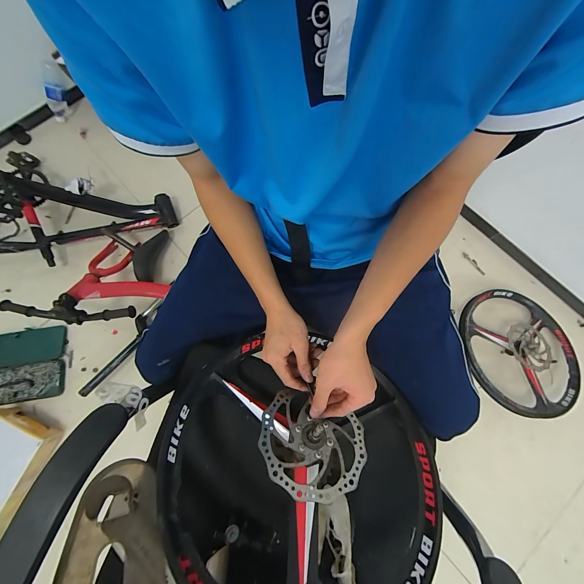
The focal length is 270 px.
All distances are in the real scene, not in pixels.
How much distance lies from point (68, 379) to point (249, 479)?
2.726 ft

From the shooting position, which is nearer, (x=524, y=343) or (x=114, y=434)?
(x=114, y=434)

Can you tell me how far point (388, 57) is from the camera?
19.7cm

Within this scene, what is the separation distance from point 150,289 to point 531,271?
1.370 meters

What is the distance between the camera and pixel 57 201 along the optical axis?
3.499 feet

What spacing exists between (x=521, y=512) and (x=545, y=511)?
0.076 m

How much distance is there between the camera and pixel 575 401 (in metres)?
0.843

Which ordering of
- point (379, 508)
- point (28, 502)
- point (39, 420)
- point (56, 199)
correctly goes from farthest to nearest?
point (56, 199) → point (39, 420) → point (379, 508) → point (28, 502)

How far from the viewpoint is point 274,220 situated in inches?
17.75

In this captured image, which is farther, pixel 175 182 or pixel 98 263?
pixel 175 182

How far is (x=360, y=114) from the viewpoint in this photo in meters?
0.240

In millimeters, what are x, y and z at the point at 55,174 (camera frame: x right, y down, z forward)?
(-993, -496, 1137)

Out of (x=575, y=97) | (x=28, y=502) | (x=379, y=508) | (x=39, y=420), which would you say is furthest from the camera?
(x=39, y=420)

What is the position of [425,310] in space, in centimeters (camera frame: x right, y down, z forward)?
(23.3, 3.2, 47.1)

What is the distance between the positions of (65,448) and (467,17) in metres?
0.521

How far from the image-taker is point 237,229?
16.49 inches

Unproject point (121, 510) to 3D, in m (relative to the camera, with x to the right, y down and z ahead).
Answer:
(-0.234, 0.300, 0.371)

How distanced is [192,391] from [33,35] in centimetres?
170.2

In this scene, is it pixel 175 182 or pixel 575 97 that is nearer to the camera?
pixel 575 97

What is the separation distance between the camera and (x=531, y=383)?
85.9 cm

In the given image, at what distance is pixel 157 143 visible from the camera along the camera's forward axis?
29.5cm

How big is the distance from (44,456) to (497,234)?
1.713m

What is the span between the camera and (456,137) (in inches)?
9.57
